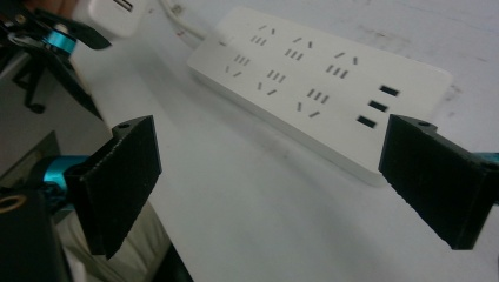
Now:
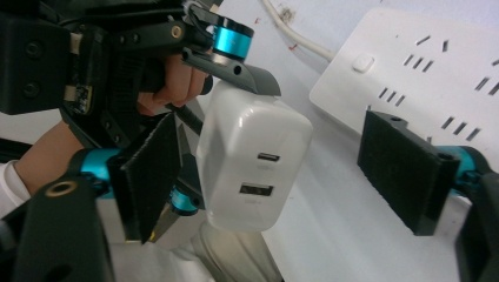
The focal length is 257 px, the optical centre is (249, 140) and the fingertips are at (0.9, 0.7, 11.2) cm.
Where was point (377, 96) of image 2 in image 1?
[233, 60]
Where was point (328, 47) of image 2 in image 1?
[205, 30]
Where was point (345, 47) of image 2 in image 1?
[215, 29]
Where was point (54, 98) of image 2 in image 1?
out of view
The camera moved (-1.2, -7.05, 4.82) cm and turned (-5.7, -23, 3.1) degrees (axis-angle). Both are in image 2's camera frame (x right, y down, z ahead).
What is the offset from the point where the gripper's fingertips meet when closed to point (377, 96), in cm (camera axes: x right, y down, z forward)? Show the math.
Same point in image 1: (233, 60)
Lens distortion: small
Corrected for the turn = (233, 60) rotated by (5.7, 23, -3.1) degrees = (336, 23)
Parallax in y = 23 − 96 = -73 px
Pixels from centre = 23 − 140 = -117 px
Depth = (focal length × move down − pixels from centre × move ahead) / parallax = (257 × (-7.05) − (-117) × 4.82) / (-73) = (-1811.85 − (-563.94)) / (-73) = -1247.91 / (-73) = 17.1 cm
Right of the camera = (x − centre x) × depth / focal length = (377 − 249) × 17.1 / 257 = 8.5 cm
Down from the camera = (y − centre y) × depth / focal length = (96 − 140) × 17.1 / 257 = -2.9 cm
From the fingertips = (right, down, depth) − fingertips = (8.5, -2.9, 17.1) − (0.9, 0.7, 11.2) = (7.6, -3.6, 5.9) cm
Would the fingertips close on that exact spot? no
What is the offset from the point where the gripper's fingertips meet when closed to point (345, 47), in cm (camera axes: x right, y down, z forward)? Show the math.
Same point in image 1: (215, 29)
Lens distortion: small
Corrected for the turn = (215, 29) rotated by (5.7, 23, -3.1) degrees = (314, -7)
Parallax in y = -7 − 47 = -54 px
Pixels from centre = -7 − 140 = -147 px
Depth = (focal length × move down − pixels from centre × move ahead) / parallax = (257 × (-7.05) − (-147) × 4.82) / (-54) = (-1811.85 − (-708.54)) / (-54) = -1103.31 / (-54) = 20.4 cm
Right of the camera = (x − centre x) × depth / focal length = (345 − 249) × 20.4 / 257 = 7.6 cm
Down from the camera = (y − centre y) × depth / focal length = (47 − 140) × 20.4 / 257 = -7.4 cm
From the fingertips = (right, down, depth) − fingertips = (7.6, -7.4, 20.4) − (0.9, 0.7, 11.2) = (6.7, -8.1, 9.2) cm
Would the fingertips close on that exact spot? no
